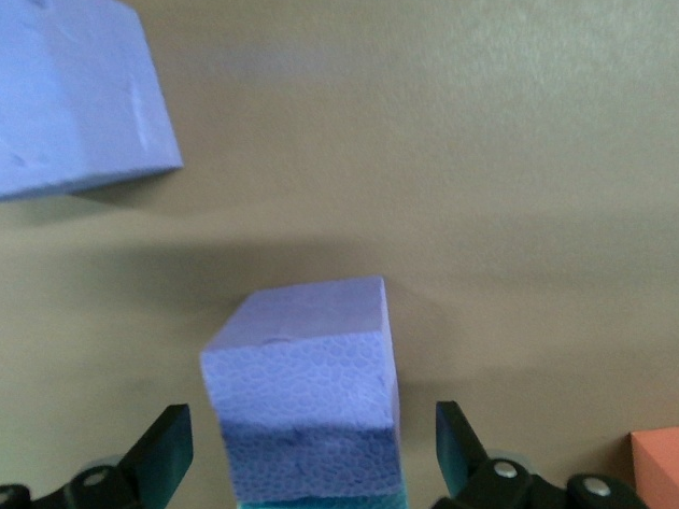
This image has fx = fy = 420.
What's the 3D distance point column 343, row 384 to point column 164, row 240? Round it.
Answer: 0.11 m
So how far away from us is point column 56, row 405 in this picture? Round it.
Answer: 0.21 m
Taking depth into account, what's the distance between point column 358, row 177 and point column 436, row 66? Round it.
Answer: 0.05 m
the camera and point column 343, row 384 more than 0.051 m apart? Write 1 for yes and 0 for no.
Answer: 1
